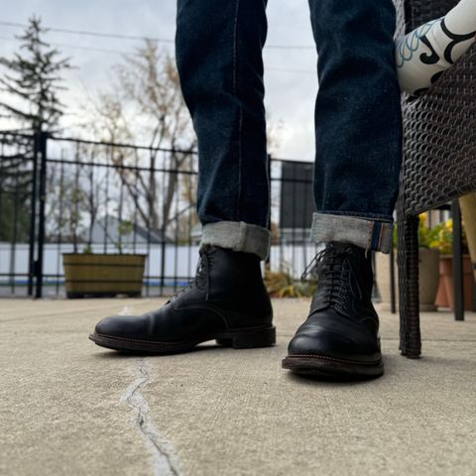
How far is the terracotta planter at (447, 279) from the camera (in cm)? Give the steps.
Opposite edges: (450, 254), (450, 309)
Real span ≈ 31.7 cm
Span in pixels = 309 - 254 = 55 px
Focal length ≈ 490 px
Distance from the camera = focal length · real span / span in pixels = 490 · 31.7 / 55 = 282.4 cm
